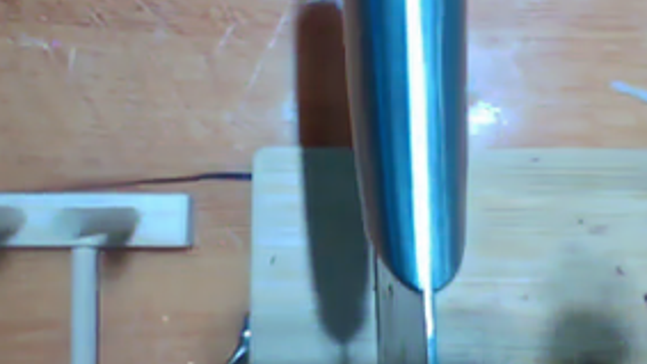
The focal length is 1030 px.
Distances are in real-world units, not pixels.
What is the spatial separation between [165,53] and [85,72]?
0.103ft

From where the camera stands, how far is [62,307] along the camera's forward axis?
1.262ft

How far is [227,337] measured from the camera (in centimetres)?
38.4

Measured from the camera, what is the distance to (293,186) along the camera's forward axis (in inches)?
14.57

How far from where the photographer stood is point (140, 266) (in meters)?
0.386

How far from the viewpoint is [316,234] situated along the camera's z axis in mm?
369

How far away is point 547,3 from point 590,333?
0.121 meters

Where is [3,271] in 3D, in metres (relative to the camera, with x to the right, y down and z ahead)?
(-0.122, 0.034, 0.386)

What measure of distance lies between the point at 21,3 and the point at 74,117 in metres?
0.048

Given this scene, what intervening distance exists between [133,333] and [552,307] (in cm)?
15.2

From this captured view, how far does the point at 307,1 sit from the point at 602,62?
0.363ft

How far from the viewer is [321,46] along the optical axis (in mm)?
391

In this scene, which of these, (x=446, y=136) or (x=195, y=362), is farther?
(x=195, y=362)

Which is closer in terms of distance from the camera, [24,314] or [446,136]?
[446,136]

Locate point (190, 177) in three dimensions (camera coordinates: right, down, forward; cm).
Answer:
(-5.0, -0.2, 38.8)

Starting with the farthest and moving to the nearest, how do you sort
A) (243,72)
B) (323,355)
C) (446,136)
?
(243,72), (323,355), (446,136)

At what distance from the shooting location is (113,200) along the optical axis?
0.379 m

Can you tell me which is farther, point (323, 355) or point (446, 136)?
point (323, 355)

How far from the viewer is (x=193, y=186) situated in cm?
38.8

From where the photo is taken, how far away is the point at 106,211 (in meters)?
0.373

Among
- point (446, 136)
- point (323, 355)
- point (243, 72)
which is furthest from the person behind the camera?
point (243, 72)

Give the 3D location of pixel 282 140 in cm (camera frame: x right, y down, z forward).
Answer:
(-1.6, -1.5, 38.9)

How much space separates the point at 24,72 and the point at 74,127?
0.029m
